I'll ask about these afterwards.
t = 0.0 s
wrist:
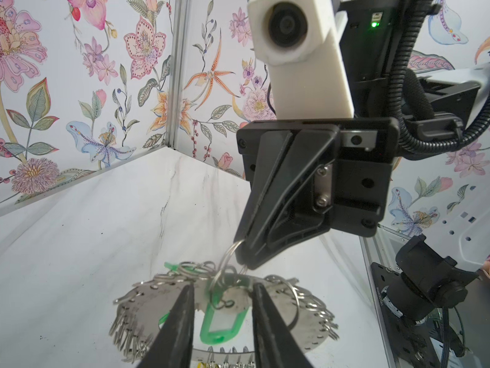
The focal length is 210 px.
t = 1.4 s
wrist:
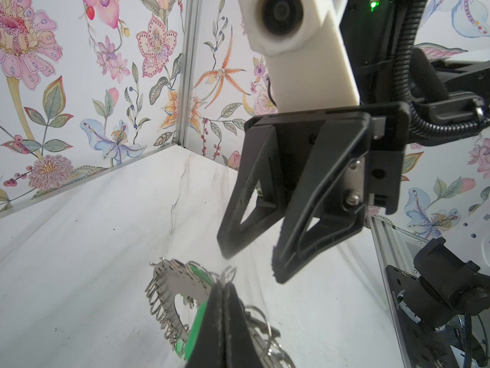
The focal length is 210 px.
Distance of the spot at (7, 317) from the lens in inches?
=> 9.4 inches from the camera.
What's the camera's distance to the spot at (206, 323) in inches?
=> It's about 2.8 inches away.
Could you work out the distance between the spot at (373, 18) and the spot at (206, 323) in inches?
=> I'd say 7.7 inches.
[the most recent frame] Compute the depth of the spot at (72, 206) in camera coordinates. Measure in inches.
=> About 16.0 inches.
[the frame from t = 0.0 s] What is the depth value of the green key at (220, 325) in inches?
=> Close to 4.2 inches.
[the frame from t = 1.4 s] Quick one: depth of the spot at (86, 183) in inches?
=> It's roughly 18.6 inches from the lens.
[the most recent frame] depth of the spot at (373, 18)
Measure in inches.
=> I'd say 5.9 inches.
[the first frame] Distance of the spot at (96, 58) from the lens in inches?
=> About 17.8 inches.
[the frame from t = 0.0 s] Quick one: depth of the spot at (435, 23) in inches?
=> It's about 20.1 inches away.
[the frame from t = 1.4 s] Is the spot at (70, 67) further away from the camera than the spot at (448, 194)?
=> no
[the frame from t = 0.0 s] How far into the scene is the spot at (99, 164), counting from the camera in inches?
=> 22.1 inches, roughly.
